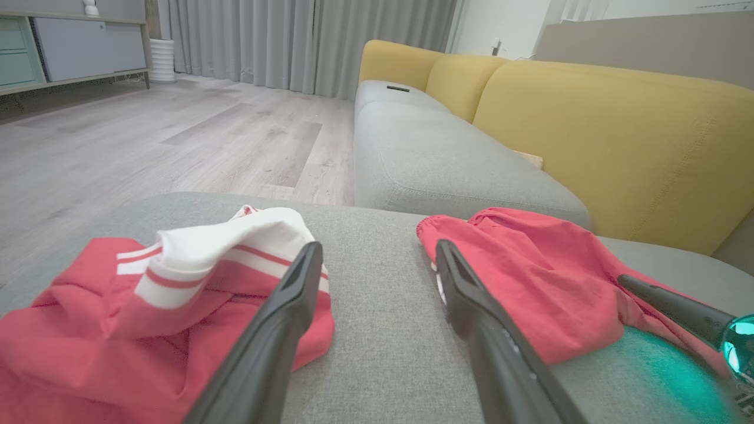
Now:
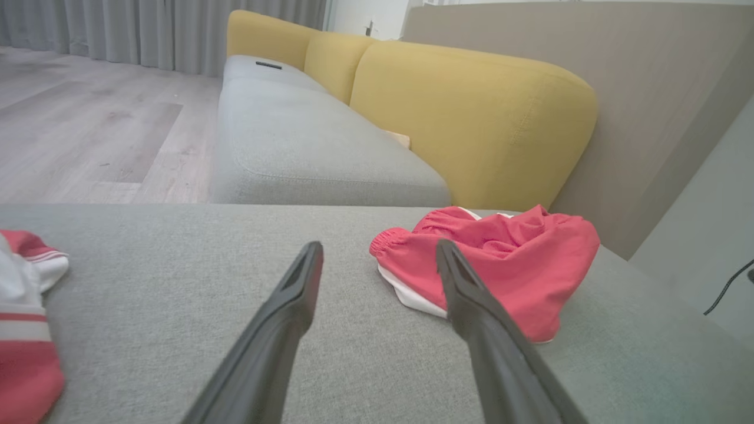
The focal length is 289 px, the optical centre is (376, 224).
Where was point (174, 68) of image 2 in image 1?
[314, 92]
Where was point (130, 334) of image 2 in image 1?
[364, 300]
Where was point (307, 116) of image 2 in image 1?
[441, 136]
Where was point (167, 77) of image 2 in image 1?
[309, 100]
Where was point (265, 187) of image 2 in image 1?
[411, 199]
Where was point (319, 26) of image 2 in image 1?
[442, 48]
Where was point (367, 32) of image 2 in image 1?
[494, 51]
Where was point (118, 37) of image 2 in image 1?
[275, 68]
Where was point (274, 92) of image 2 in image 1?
[408, 113]
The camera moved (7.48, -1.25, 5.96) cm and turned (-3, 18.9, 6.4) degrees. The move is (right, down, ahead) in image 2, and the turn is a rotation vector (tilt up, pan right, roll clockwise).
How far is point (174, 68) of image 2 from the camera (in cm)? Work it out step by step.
Same point in image 1: (314, 92)
Lens distortion: small
Without the rotation = (314, 92) rotated by (3, -18.9, -6.4) degrees = (180, 66)
Disparity in x = 180 - 174 = 6 px, too small to triangulate
Estimated depth ≈ 281.7 cm
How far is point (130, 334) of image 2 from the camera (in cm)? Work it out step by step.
Same point in image 1: (364, 300)
Lens distortion: too large to triangulate
Estimated depth ≈ 18.2 cm
